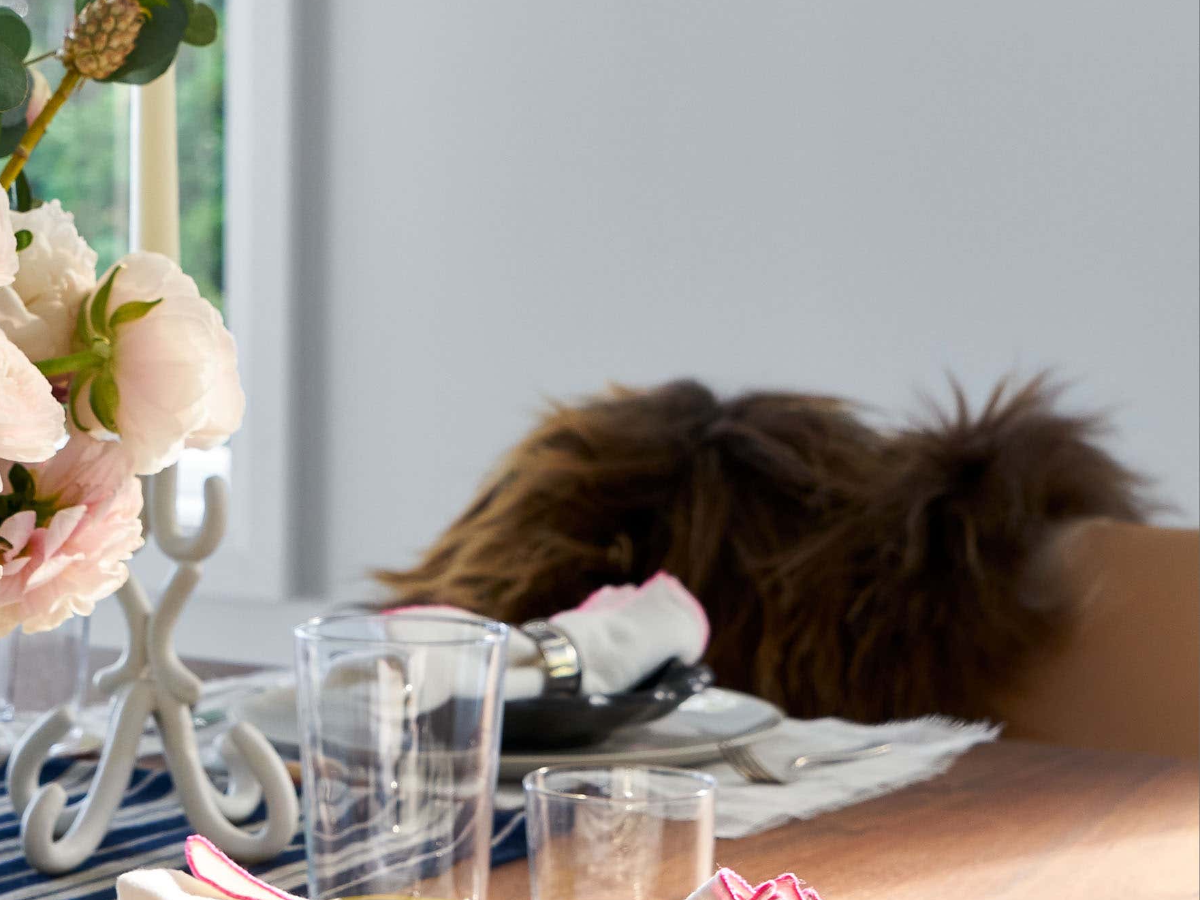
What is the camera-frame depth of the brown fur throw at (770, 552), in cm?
307.5
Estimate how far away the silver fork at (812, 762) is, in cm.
257.2
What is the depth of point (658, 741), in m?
2.604
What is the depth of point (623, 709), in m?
2.538
